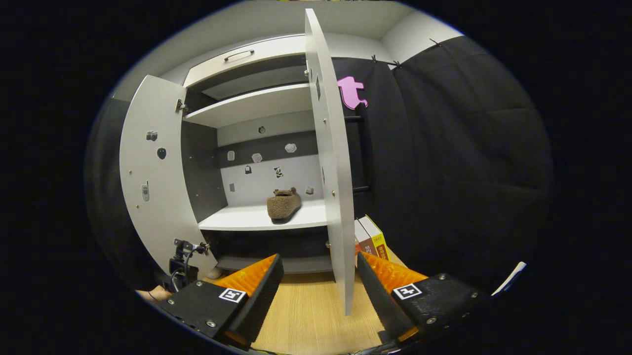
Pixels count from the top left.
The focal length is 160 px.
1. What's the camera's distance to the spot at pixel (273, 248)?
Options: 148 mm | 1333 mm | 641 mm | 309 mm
641 mm
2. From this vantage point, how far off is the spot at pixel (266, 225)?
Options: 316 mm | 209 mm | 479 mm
479 mm
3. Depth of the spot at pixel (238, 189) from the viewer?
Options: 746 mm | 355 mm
746 mm
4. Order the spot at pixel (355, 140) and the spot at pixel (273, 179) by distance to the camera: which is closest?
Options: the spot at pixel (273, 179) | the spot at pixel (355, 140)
the spot at pixel (273, 179)
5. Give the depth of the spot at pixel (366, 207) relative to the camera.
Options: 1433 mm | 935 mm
935 mm
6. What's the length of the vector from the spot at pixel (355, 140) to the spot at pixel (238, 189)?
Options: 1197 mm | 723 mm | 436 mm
723 mm
